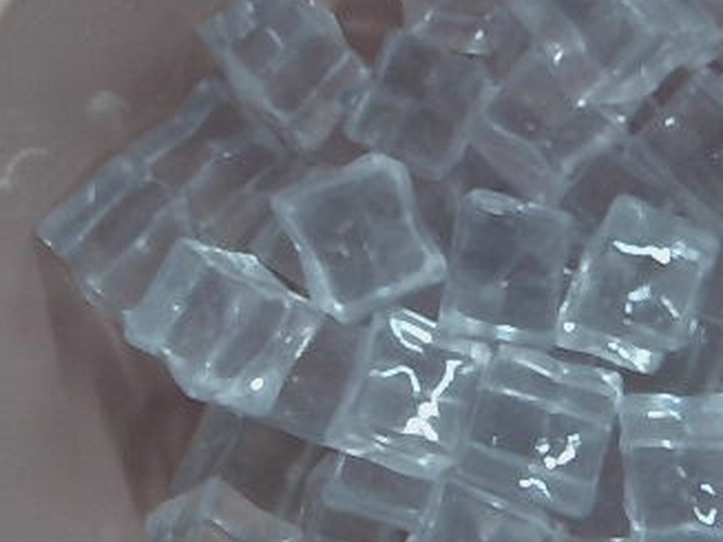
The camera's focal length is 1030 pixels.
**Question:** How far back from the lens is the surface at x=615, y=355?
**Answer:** Looks like 17.2cm.

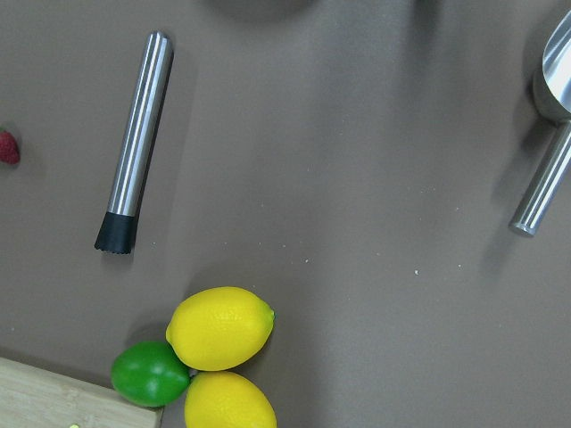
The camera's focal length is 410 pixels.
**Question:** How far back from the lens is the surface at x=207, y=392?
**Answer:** Looks like 33.4cm.

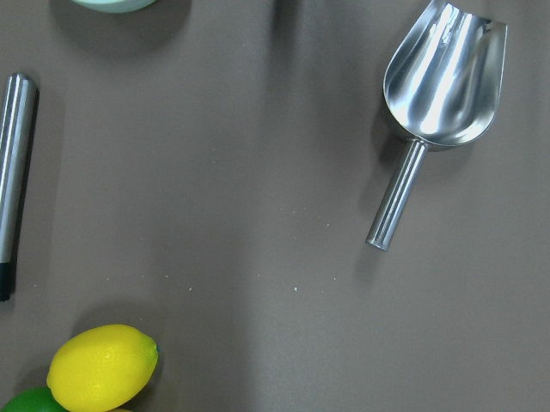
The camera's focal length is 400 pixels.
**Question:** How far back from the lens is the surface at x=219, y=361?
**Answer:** Looks like 36.6cm.

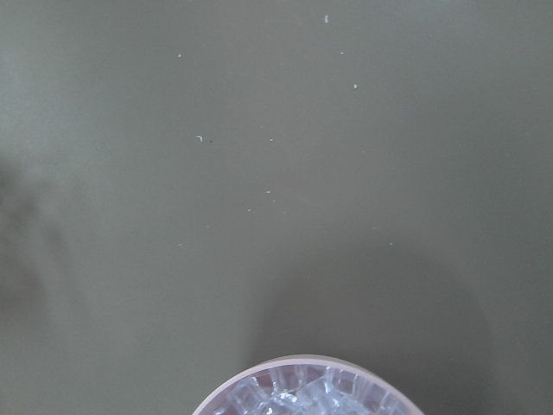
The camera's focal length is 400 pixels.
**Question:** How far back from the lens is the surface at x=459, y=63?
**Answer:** Looks like 36.0cm.

